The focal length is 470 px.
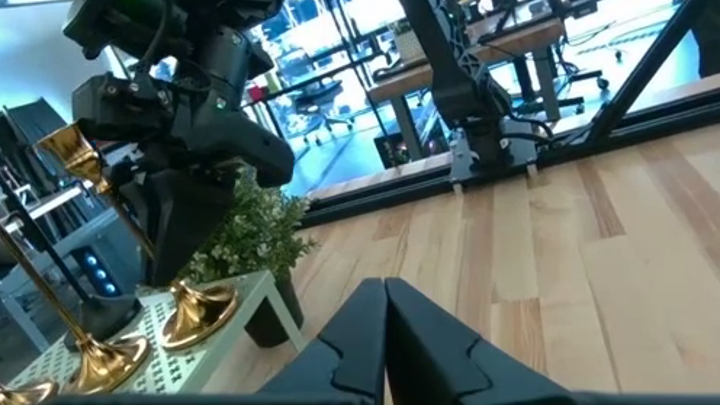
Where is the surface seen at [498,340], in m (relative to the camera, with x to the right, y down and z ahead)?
(0.126, 0.126, 0.427)

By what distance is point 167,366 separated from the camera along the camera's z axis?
1.024 ft

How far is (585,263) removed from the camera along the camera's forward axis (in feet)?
1.580

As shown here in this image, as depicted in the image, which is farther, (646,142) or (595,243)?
(646,142)

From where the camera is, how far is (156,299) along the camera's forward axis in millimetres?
433

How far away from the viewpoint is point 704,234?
0.456 m

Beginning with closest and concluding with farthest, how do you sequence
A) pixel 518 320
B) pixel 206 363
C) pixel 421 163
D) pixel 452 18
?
pixel 206 363
pixel 518 320
pixel 452 18
pixel 421 163

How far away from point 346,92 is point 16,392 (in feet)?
13.758

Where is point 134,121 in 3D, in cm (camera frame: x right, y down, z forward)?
(-15.4, -5.5, 31.5)

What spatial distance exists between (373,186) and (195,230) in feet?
1.899

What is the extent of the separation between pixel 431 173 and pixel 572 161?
22.2 cm

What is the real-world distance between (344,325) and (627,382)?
1.123 feet

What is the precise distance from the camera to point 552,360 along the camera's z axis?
0.382m

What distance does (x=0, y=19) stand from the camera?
13.638 feet

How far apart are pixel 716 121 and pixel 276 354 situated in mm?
651

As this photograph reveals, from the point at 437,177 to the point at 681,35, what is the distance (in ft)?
1.237

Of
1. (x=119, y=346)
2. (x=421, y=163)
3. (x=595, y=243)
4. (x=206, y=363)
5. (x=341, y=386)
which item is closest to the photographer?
(x=341, y=386)

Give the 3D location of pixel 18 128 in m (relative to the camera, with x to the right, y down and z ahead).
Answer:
(-2.573, -0.558, 3.427)

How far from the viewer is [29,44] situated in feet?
14.079

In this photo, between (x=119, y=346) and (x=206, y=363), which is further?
(x=119, y=346)

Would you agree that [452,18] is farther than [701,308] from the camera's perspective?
Yes

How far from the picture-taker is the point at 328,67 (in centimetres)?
433.2

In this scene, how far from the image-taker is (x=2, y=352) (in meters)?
3.195
